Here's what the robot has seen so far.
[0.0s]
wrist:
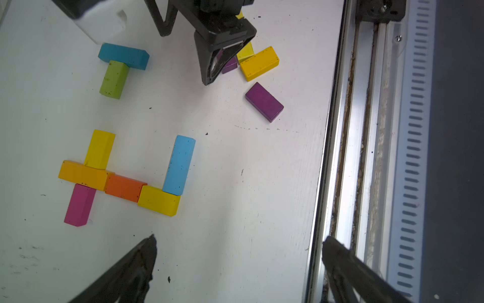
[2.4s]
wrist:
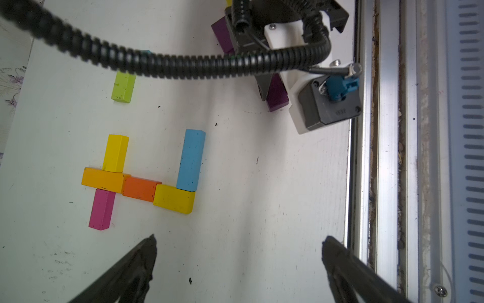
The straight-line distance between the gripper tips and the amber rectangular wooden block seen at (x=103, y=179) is 0.303 m.
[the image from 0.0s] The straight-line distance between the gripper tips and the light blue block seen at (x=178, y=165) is 0.200 m.
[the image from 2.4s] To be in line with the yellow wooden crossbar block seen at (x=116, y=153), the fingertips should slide 0.210 m to the left.
